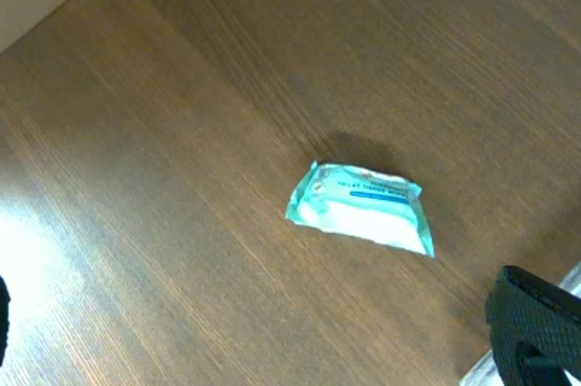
How far left/right must the TCP travel to sit in line with the teal wipes packet?
=> About 7.7 centimeters to the right.
By how much should the gripper move forward to bring its tips level with the teal wipes packet?
=> Around 25.2 centimeters to go.
